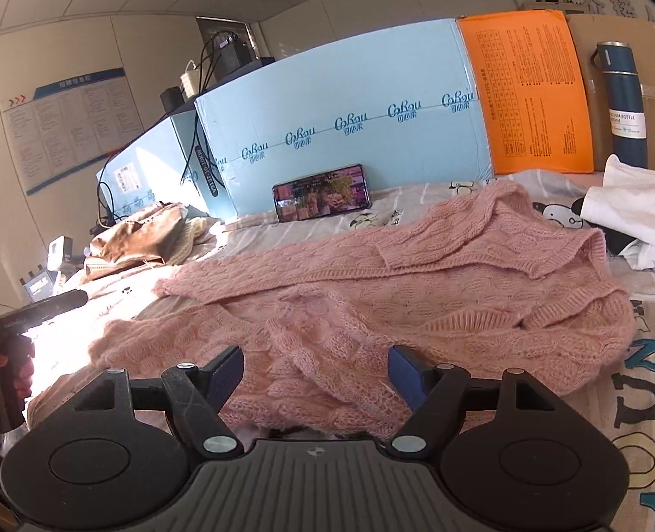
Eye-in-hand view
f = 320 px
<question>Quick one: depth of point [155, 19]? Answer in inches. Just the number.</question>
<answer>84.4</answer>
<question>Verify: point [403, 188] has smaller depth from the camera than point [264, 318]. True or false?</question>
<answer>False</answer>
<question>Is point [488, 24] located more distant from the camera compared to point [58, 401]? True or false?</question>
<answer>True</answer>
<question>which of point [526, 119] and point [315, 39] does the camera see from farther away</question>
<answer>point [315, 39]</answer>
